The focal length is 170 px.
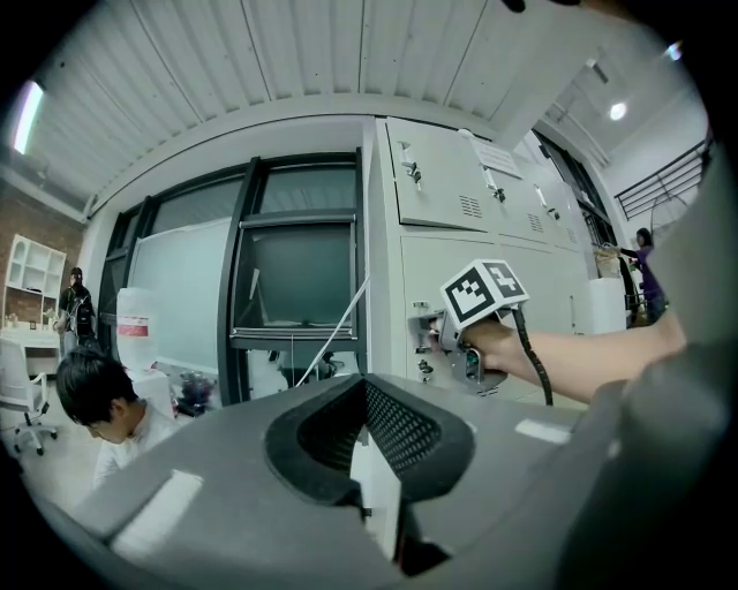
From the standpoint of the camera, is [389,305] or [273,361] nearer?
[389,305]

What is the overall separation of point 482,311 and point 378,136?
574 millimetres

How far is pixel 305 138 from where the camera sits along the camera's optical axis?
110.1 centimetres

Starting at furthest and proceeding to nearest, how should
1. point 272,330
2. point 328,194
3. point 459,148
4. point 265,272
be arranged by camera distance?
point 328,194 → point 265,272 → point 272,330 → point 459,148

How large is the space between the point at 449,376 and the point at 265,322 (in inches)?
47.73

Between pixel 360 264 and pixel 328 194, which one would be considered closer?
pixel 360 264

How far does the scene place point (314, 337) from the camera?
106.2cm

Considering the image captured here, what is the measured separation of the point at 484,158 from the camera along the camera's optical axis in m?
0.451

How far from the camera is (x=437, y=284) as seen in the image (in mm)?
365

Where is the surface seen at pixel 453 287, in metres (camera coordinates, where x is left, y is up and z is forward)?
(-0.115, 0.009, 0.217)

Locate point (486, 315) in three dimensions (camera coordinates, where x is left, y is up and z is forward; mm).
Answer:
(-138, -25, 179)

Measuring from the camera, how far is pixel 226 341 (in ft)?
3.036

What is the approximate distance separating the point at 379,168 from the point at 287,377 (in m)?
1.352

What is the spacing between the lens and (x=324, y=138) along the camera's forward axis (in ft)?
3.690

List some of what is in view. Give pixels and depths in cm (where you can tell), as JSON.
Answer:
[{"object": "locker door", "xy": [444, 259], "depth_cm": 37.5}, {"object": "black cable", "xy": [533, 358]}, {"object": "seated person", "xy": [97, 398]}, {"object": "standing person", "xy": [76, 305]}, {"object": "water jug", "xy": [134, 334]}, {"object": "ribbed ceiling", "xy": [288, 57]}]

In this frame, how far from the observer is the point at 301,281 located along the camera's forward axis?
46.19 inches

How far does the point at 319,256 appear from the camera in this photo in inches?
46.74

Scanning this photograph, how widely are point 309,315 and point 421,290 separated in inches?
37.72
